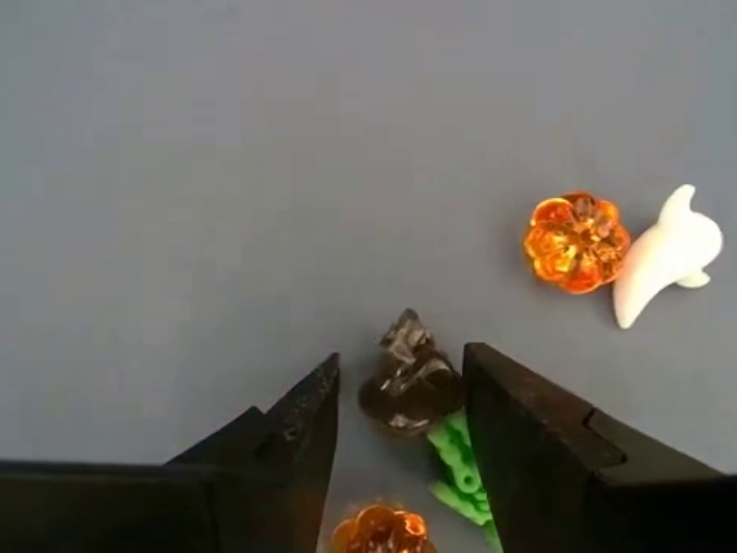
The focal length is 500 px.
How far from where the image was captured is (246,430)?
0.218 ft

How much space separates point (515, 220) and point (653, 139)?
0.049m

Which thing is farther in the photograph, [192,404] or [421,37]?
[421,37]

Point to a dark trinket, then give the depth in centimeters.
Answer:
(409, 386), 9.8 centimeters

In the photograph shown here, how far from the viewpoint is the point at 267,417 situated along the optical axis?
0.071 metres

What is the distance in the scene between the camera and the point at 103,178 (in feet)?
0.350

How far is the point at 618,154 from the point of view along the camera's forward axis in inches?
5.32

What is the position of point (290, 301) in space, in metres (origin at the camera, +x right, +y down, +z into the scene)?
(-0.018, 0.006, 0.111)

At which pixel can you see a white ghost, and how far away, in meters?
[665,254], 0.121 meters

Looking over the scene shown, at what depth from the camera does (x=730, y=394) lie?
13.1 cm

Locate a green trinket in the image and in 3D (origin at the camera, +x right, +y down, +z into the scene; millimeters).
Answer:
(461, 467), at (19, 39, 102)

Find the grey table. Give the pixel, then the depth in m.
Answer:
(157,185), 0.109 m

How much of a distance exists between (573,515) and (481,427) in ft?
0.097

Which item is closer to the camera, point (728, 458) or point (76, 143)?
point (76, 143)

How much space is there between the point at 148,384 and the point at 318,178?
59mm

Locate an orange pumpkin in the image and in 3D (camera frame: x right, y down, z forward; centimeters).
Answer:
(573, 241), at (4.8, -0.8, 11.8)

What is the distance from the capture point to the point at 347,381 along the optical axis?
11.1 cm

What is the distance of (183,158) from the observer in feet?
0.364

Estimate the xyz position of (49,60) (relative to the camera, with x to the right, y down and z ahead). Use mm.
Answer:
(-72, -49, 108)

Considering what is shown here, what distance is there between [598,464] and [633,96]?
0.381 feet

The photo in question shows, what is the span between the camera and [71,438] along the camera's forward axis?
3.84 inches
